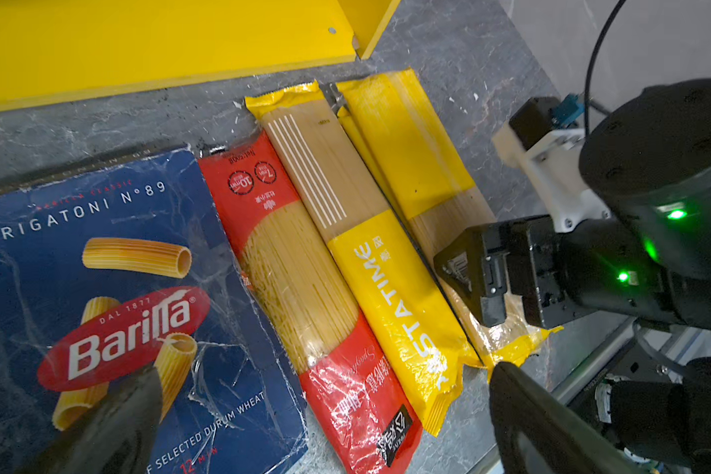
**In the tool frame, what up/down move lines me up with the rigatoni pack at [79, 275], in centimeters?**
It's 3.6 cm down.

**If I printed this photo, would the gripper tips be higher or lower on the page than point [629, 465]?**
In the photo, the gripper tips appear higher than point [629, 465].

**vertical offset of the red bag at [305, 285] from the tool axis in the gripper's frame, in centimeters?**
In the tool frame, the vertical correction needed to align with the red bag at [305, 285] is 8.8 cm down.

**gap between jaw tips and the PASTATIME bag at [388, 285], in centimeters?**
Close to 20.2 cm.

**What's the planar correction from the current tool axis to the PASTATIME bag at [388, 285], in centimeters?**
Move the gripper 5.5 cm right and 10.2 cm down.

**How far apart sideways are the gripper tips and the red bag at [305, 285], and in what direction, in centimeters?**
Roughly 1.4 cm left.

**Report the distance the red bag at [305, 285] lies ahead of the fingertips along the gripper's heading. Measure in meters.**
0.149 m from the fingertips.

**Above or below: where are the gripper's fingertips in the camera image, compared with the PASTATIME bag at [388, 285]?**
In the camera image, the gripper's fingertips are below the PASTATIME bag at [388, 285].

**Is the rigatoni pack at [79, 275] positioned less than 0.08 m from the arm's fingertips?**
no

